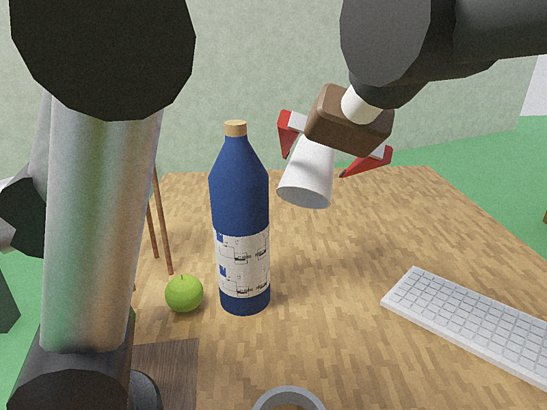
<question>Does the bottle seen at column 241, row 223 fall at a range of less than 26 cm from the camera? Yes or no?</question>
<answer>No</answer>
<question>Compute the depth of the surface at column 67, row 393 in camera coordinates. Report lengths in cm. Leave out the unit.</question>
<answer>30.7</answer>
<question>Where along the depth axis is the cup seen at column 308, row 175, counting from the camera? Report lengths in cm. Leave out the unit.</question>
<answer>50.9</answer>
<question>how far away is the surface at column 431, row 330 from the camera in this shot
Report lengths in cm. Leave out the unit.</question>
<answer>54.9</answer>
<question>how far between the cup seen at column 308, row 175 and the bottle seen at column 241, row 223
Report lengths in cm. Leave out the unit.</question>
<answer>11.9</answer>
